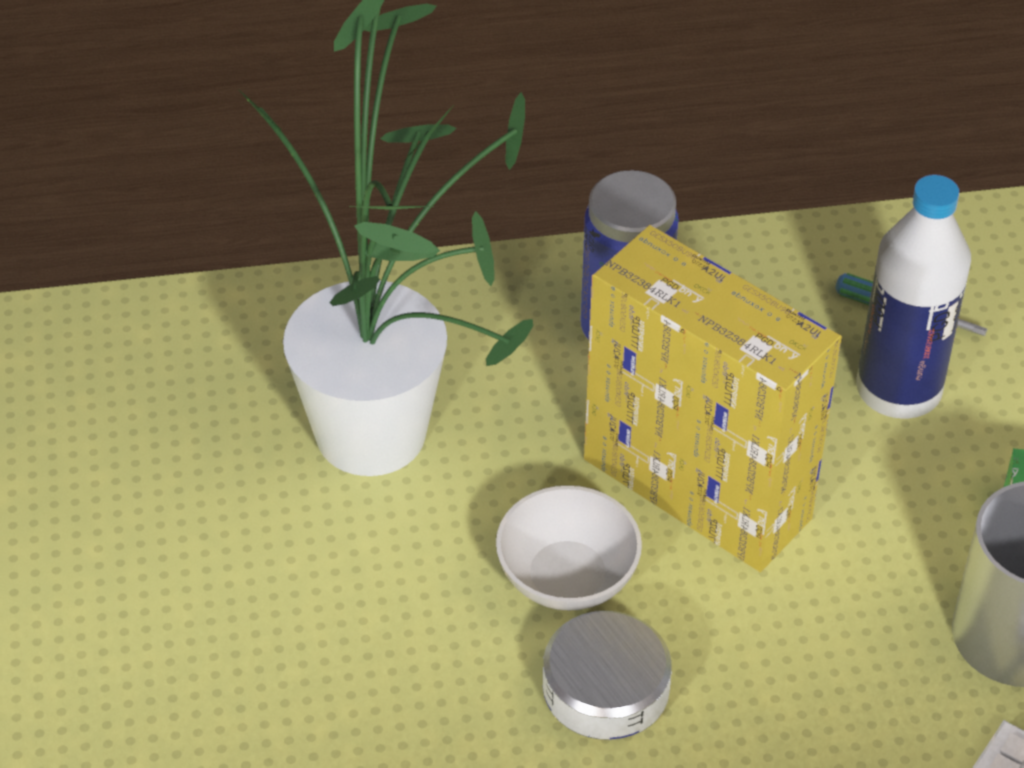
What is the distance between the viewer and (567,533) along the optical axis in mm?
1708

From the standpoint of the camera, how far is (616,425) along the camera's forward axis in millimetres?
1704

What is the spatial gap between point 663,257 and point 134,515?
42.3 centimetres

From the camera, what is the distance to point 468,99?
3270 mm

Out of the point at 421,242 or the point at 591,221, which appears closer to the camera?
the point at 421,242

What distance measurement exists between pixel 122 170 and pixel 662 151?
71.0 centimetres

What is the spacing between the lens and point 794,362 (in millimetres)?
1563

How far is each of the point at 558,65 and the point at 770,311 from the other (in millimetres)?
1770

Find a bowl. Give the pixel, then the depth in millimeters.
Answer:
(568, 547), 1704 millimeters

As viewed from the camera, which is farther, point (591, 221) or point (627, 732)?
point (591, 221)

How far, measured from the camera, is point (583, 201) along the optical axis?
3143 millimetres

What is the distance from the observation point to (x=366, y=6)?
1.566m

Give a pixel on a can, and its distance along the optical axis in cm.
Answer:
(606, 675), 159.6 cm

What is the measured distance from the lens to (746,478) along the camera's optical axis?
1636mm

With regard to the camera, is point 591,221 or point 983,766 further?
point 591,221

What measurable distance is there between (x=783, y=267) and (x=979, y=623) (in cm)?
38.7

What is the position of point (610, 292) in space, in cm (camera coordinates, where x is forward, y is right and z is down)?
(161.1, 6.5, -6.1)

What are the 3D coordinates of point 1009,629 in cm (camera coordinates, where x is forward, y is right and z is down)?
(159.1, 32.6, 16.1)

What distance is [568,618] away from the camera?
65.69 inches
